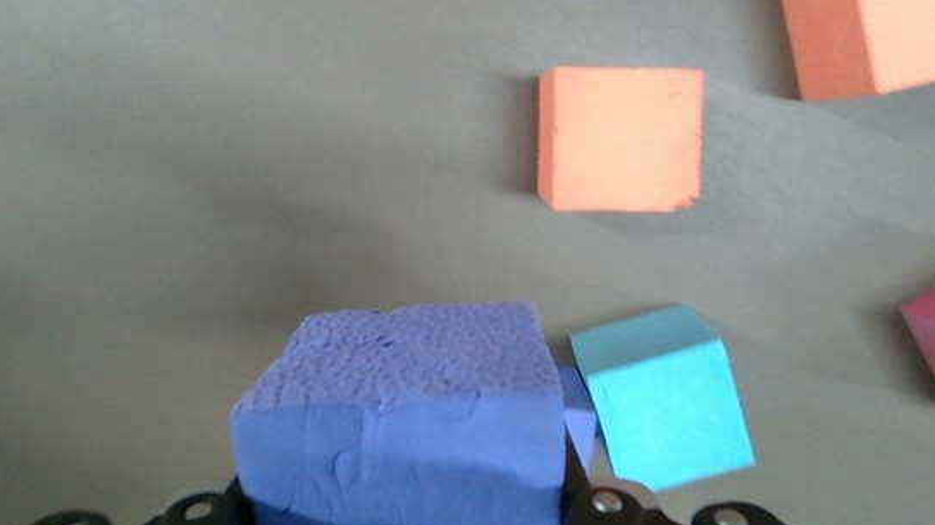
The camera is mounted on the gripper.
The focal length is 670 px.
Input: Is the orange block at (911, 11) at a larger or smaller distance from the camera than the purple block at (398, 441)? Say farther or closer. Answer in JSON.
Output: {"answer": "farther"}
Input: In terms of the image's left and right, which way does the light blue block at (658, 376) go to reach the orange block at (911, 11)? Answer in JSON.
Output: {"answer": "right"}
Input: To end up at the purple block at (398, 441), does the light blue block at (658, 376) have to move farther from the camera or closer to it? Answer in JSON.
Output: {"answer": "closer"}
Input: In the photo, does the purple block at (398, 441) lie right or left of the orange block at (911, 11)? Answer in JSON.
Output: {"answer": "left"}
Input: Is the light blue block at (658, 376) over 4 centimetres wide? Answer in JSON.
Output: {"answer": true}
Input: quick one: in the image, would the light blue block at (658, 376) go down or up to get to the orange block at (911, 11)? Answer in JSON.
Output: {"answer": "up"}
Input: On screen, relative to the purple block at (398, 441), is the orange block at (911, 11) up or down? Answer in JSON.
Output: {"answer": "up"}
